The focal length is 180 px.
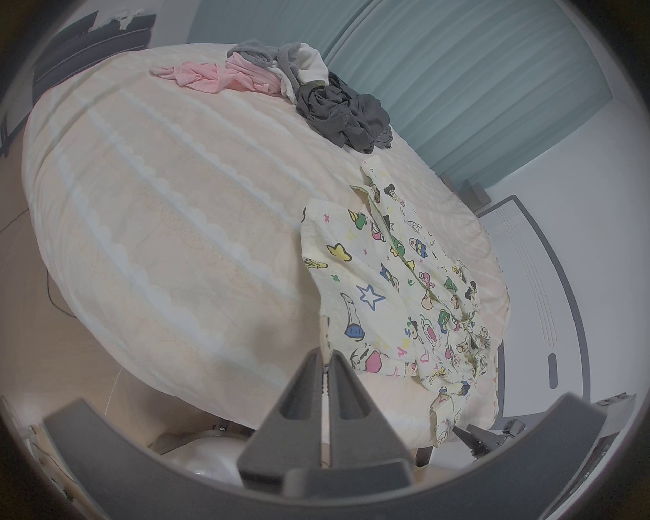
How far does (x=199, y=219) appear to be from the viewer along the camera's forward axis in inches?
5.79

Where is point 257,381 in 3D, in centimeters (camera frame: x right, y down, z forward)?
(-5.7, 10.3, 12.6)

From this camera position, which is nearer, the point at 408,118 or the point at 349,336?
the point at 349,336

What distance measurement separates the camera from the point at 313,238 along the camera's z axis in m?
0.15

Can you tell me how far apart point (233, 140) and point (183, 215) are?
0.15 m

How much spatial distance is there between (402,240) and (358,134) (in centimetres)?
26.9

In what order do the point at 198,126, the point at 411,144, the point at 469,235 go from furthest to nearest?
1. the point at 411,144
2. the point at 469,235
3. the point at 198,126

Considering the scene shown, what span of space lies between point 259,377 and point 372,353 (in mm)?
96

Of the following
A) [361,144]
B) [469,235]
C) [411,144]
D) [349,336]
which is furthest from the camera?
[411,144]

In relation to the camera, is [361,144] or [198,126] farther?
[361,144]

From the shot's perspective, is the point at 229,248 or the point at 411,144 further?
the point at 411,144

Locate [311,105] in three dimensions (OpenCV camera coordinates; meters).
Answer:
(-0.026, -0.344, 0.311)

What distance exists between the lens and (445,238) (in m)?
0.52

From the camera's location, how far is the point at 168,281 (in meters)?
0.11

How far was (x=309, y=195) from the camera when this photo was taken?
24.4 cm

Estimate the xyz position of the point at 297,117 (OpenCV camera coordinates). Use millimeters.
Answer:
(-60, -322, 329)

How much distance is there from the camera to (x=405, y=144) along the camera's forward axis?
0.92 m

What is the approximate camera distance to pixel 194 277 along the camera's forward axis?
127 mm

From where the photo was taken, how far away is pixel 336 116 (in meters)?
0.31

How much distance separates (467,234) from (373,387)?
819 mm

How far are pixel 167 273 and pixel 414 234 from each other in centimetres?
39.0

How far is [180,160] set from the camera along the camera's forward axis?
0.503ft

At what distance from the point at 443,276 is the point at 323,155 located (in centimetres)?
35.6
